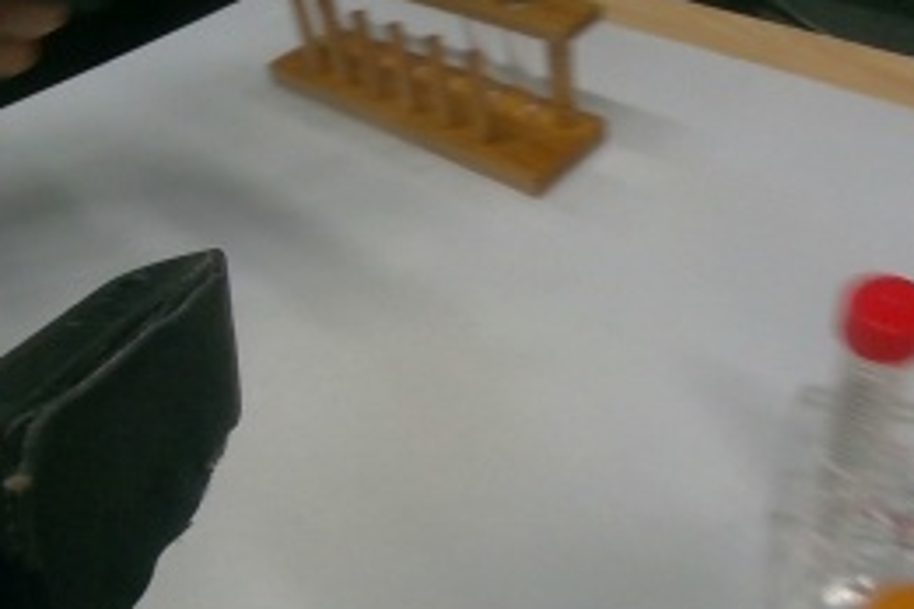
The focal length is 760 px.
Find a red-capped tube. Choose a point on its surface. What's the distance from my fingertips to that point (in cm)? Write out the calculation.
Where the fingertips would meet: pixel (587, 281), depth ≈ 11.2 cm
Red-capped tube: pixel (887, 320), depth ≈ 17.2 cm
Ahead = object depth - fingertip depth = 17.2 - 11.2 = 6.0 cm
Right of the fingertips ≈ 7.3 cm
Down from the fingertips ≈ 1.2 cm
Total distance = √(ahead² + right² + down²) = √(6.0² + 7.3² + 1.2²) = 9.5 cm
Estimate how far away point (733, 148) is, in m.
0.437
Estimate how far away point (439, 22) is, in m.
0.582
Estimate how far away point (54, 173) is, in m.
0.477
